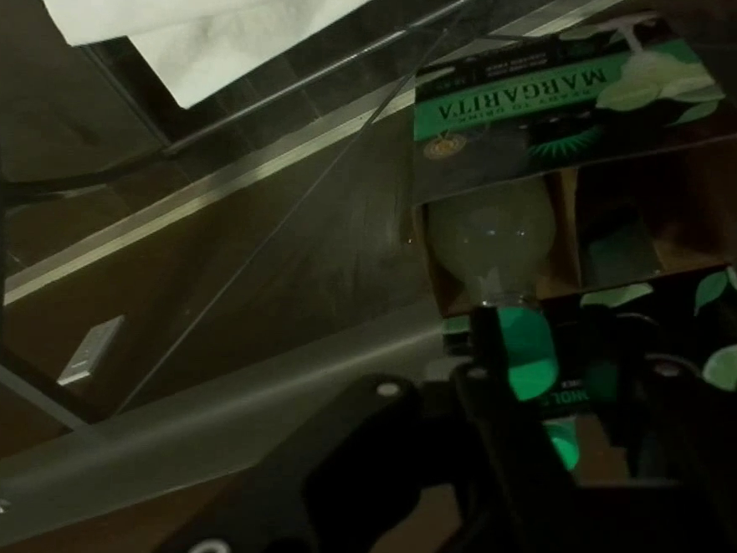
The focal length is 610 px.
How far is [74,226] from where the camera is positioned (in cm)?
126.3

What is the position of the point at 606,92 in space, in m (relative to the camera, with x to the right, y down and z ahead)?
(0.084, -0.065, 0.209)

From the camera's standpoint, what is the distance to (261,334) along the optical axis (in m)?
0.681

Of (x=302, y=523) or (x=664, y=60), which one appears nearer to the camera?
(x=302, y=523)

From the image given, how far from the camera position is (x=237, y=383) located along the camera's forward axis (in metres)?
0.461

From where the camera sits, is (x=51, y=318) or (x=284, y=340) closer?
(x=284, y=340)

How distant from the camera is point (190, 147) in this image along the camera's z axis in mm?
1133

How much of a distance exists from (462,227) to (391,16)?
870 mm

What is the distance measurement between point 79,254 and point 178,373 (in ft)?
2.358

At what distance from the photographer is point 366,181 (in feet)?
2.760

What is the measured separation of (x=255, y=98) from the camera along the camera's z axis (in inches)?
41.83

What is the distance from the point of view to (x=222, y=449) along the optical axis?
50.3 centimetres

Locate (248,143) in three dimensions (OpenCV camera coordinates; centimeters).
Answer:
(-21.0, -23.7, 112.1)

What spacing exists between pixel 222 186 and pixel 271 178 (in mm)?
116

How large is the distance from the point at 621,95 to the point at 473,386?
13.7 centimetres

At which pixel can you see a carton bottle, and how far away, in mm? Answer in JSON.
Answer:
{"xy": [493, 232], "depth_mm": 191}

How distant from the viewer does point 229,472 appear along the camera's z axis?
525 mm

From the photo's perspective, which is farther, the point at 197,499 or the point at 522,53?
the point at 197,499
